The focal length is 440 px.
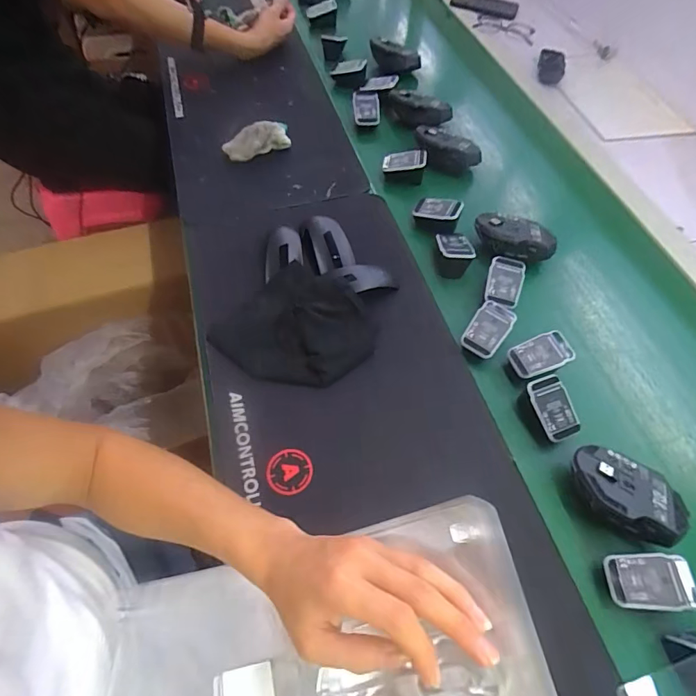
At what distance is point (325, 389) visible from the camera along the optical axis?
0.517 metres

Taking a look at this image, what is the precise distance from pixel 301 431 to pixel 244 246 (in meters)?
0.281

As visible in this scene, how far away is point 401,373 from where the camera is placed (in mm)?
518

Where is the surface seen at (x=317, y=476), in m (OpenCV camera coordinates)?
(-0.039, 0.166, 0.566)

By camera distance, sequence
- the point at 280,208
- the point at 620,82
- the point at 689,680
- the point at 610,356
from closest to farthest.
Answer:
the point at 689,680 < the point at 610,356 < the point at 280,208 < the point at 620,82

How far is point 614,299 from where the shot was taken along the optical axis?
2.039ft

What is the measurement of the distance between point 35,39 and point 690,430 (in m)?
1.445

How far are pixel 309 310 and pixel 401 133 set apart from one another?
1.411ft

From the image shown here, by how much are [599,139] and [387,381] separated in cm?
65.1

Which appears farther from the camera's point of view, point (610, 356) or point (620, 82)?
point (620, 82)

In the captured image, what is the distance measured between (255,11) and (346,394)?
876 mm

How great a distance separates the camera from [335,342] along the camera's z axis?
0.525m

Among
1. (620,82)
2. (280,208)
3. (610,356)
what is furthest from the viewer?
(620,82)

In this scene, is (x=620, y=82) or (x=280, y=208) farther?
(x=620, y=82)

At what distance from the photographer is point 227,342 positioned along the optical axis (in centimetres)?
55.5

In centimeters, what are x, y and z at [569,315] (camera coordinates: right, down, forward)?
(30.1, -4.5, 59.5)

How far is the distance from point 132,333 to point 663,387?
0.914 m

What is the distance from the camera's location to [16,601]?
27.4 cm

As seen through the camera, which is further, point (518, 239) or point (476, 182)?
point (476, 182)

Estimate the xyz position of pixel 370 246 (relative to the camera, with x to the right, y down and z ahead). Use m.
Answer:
(0.033, -0.147, 0.634)

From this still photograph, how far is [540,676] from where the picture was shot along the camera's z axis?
0.947 ft

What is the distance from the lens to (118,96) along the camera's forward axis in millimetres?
1055

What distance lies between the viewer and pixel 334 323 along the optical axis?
53.6 cm
